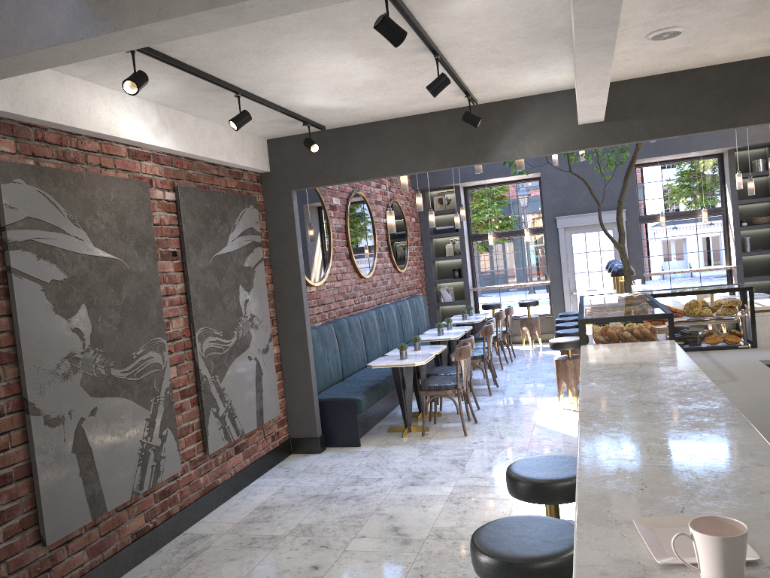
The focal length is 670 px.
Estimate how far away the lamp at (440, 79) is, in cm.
408.9
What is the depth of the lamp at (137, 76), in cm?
343.0
